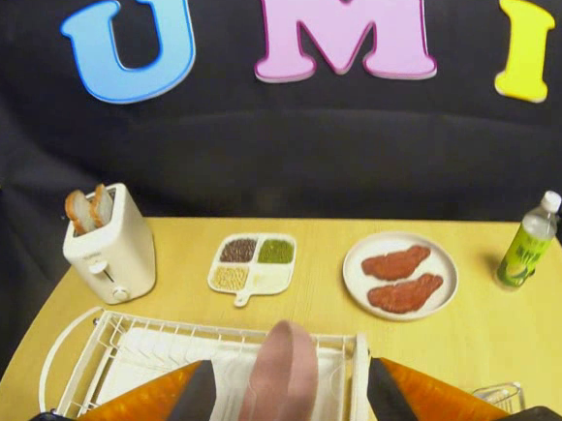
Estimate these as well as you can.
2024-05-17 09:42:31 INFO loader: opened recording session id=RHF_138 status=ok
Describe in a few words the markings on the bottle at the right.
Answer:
White lettering on a green label
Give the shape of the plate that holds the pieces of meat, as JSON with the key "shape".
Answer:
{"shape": "round"}
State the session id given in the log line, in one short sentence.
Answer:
The session id is RHF_138.
how far away is the white toaster at pixel x=110, y=250 from the camera in this shot
A rough figure will do.
Answer:
Approximately 45 cm
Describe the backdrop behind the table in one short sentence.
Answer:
The backdrop is a black sheet with large colorful letters on it.
What's the camera's distance to pixel x=362, y=251? A rough figure will do.
Answer:
Approximately 56 cm
Which one's further back, pixel x=147, y=93 or the white plate at pixel x=400, y=274?
Answer:
Pixel x=147, y=93
Pixel x=420, y=99 closer than the green bottle at pixel x=527, y=245?
Answer:
No
